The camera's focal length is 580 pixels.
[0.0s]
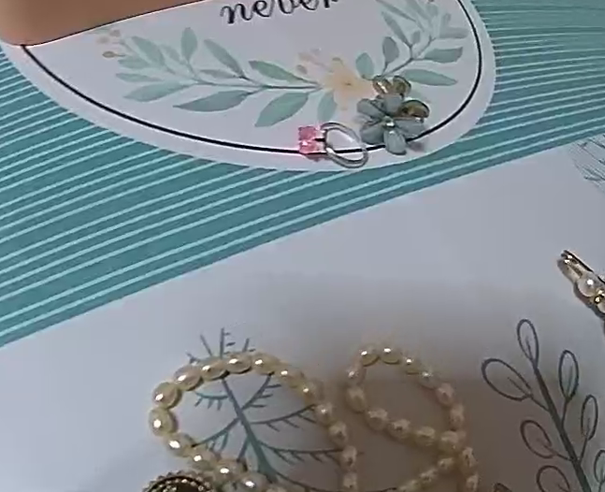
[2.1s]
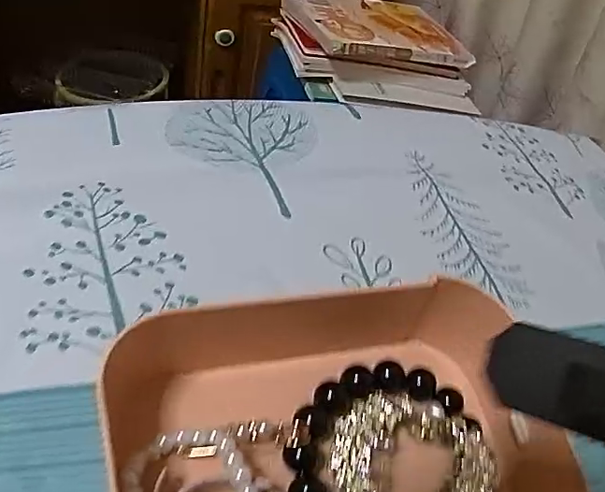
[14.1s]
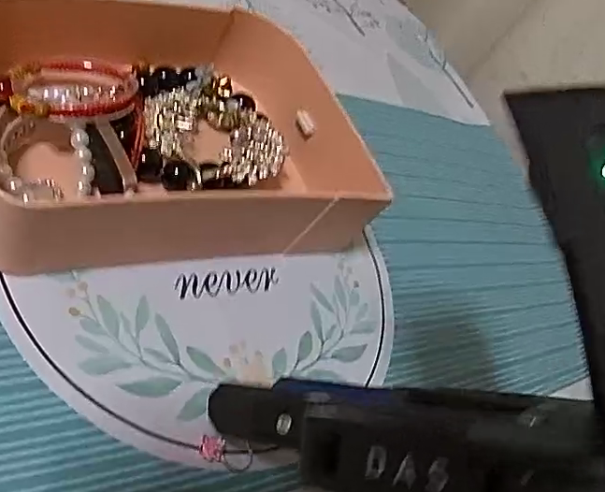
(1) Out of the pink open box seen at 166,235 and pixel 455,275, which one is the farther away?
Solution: pixel 455,275
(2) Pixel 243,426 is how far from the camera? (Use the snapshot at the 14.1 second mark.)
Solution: 18.6 cm
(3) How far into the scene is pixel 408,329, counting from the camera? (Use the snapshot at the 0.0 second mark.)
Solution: 15.5 cm
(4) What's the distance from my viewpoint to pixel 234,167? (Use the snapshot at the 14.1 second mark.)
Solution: 26.3 cm
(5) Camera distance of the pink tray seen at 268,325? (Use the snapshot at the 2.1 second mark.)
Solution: 22.9 cm
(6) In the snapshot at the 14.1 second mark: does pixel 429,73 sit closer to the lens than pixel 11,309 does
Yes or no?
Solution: no
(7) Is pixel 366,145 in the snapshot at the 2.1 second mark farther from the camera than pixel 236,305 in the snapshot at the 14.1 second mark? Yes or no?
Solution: yes
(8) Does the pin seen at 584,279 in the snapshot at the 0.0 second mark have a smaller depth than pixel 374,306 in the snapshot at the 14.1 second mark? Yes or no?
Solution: yes
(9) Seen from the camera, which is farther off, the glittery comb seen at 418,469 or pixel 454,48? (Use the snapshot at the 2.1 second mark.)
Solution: pixel 454,48
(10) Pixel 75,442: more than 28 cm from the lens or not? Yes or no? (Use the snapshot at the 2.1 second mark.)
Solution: no
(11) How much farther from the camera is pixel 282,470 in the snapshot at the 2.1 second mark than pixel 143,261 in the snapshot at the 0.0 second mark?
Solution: 7.0 cm
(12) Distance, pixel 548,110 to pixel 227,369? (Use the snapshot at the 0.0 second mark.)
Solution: 17.7 cm
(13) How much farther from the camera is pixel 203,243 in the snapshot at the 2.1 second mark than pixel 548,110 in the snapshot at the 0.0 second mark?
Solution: 7.0 cm
